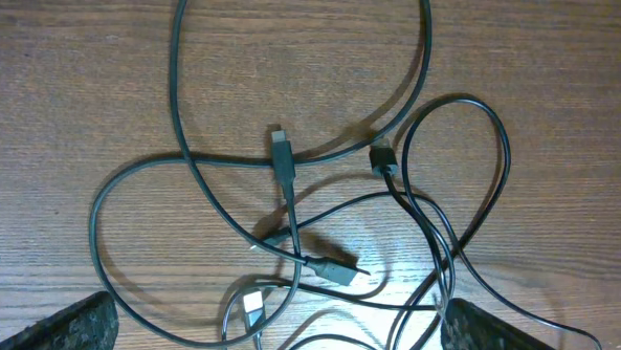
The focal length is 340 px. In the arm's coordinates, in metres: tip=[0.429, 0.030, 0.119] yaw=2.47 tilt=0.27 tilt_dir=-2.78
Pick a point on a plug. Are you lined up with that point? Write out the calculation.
Plug: pixel (335, 271)
Where the gripper would land: (256, 202)
Gap right in the image ~ 0.049 m
Gap up in the image ~ -0.043 m
Image right, in the arm's axes = (cos(yaw), sin(yaw)) = (cos(2.47), sin(2.47)) = (-0.783, 0.622)
Image up, in the arm's axes = (-sin(yaw), cos(yaw)) = (-0.622, -0.783)
Move = gap right * image right + gap up * image up = 0.049 * (-0.783, 0.622) + (-0.043) * (-0.622, -0.783) = (-0.012, 0.064) m
New position = tip + move = (0.429, 0.030) + (-0.012, 0.064) = (0.417, 0.094) m
Length of the move = sqrt((-0.012)**2 + 0.064**2) = 0.065 m
Lined up (within 0.02 m)? 0.065 >= 0.02, so no
